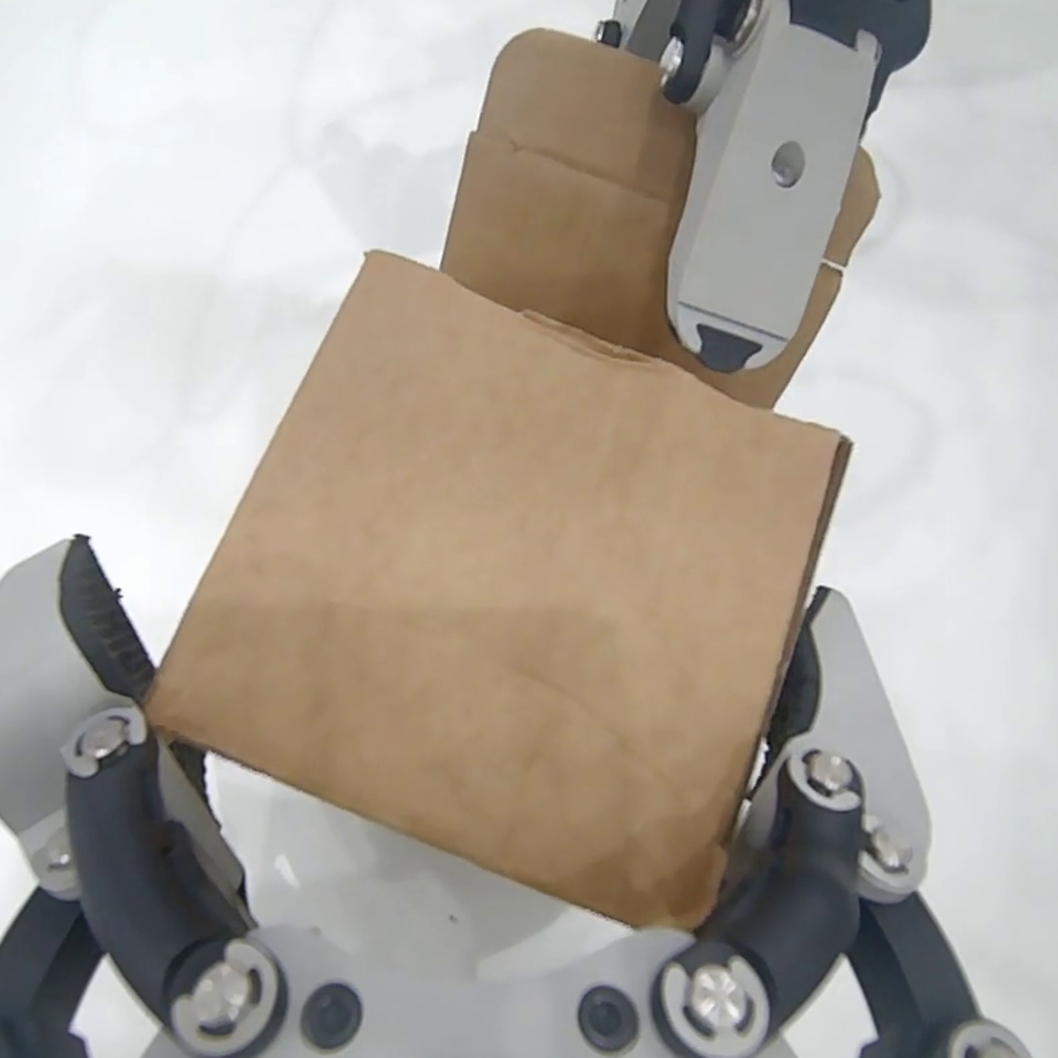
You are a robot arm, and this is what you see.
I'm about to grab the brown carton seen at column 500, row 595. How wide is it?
8.1 cm

